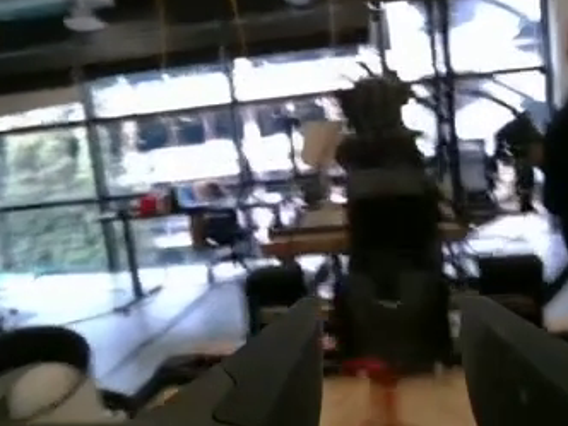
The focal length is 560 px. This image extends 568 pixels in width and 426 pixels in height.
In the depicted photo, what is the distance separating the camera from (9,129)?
4.852m

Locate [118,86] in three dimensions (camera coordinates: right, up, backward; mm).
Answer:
(-1312, 1017, -4656)

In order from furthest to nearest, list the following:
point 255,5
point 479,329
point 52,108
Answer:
point 52,108 > point 255,5 > point 479,329

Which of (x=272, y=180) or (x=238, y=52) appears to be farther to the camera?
(x=238, y=52)

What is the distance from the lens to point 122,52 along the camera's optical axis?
469.3 cm

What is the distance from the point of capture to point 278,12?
14.385 ft

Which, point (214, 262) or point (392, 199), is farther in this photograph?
point (214, 262)

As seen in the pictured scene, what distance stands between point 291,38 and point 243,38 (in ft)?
1.268

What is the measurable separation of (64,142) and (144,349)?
213.3 centimetres

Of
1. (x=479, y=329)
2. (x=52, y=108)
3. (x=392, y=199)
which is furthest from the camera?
(x=52, y=108)

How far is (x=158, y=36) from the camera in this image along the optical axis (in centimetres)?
462.4

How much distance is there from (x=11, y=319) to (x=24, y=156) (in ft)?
4.460

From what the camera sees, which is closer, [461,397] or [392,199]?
[392,199]

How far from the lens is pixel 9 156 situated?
15.725 ft

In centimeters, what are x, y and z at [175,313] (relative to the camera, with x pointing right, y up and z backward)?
(-74.3, -70.5, -395.2)

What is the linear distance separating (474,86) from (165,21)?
250.0 centimetres

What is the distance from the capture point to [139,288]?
4.545 meters

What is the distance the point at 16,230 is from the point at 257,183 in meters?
2.142

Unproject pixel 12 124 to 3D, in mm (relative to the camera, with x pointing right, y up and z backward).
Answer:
(-2216, 731, -4845)

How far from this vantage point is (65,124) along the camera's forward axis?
4718 mm

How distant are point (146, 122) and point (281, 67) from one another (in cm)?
116.1

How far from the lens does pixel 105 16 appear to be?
469.9cm

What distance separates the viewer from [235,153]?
4.417 m
